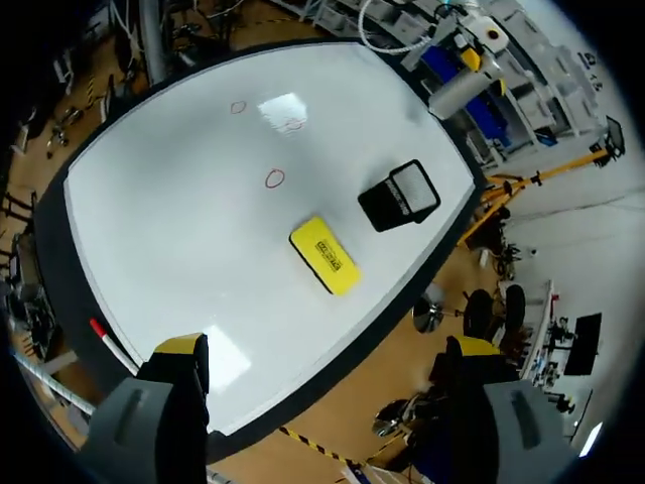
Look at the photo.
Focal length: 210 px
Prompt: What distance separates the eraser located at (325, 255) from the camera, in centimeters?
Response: 28.7

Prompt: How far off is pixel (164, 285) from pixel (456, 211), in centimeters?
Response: 60.4

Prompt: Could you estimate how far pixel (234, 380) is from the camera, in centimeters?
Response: 24.3

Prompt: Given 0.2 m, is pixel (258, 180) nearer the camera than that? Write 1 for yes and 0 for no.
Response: 0

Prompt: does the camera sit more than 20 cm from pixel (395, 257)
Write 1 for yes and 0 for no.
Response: 1

